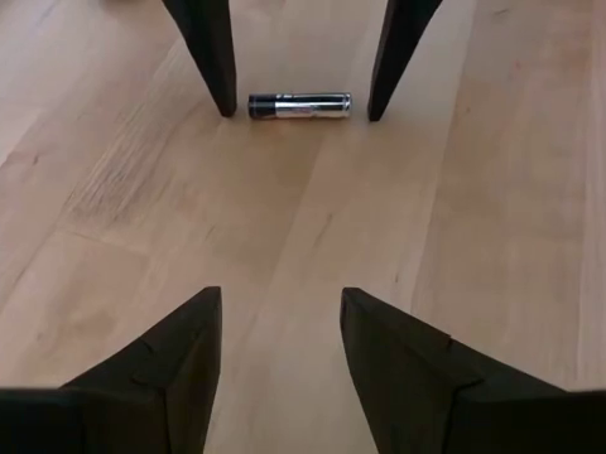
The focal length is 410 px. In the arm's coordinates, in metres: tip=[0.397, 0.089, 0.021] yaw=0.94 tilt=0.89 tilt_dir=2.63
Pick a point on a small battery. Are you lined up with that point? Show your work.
Small battery: pixel (317, 105)
Spot straight below the gripper: (295, 332)
Gap right in the image: about 0.015 m
Gap up in the image: about 0.093 m
Image right, in the arm's axes = (cos(yaw), sin(yaw)) = (cos(0.94), sin(0.94)) = (0.590, 0.808)
Image up, in the arm's axes = (-sin(yaw), cos(yaw)) = (-0.808, 0.590)
Move = gap right * image right + gap up * image up = 0.015 * (0.590, 0.808) + 0.093 * (-0.808, 0.590) = (-0.066, 0.067) m
Target = tip + move = (0.397, 0.089) + (-0.066, 0.067) = (0.331, 0.156) m
Distance to move = sqrt((-0.066)^2 + 0.067^2) = 0.094 m
Lined up (within 0.02 m)? 0.094 >= 0.02, so no
